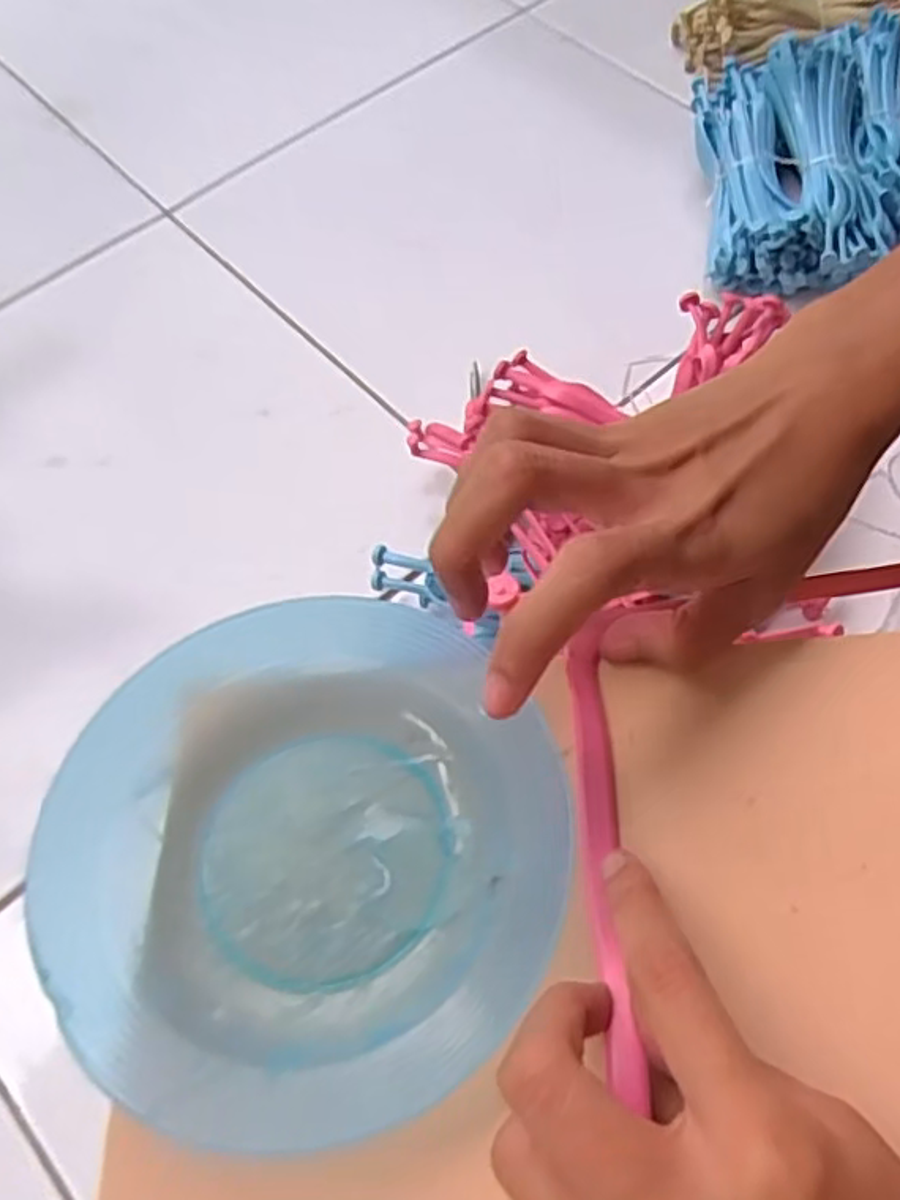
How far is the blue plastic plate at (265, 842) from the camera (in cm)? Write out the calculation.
Opposite edges: (297, 597), (297, 1153)
Physical size ≈ 14.5 cm
Size in pixels = 1153 - 597 = 556 px
Focal length ≈ 880 px
Distance = focal length × physical size / size in pixels = 880 × 14.5 / 556 = 22.9 cm
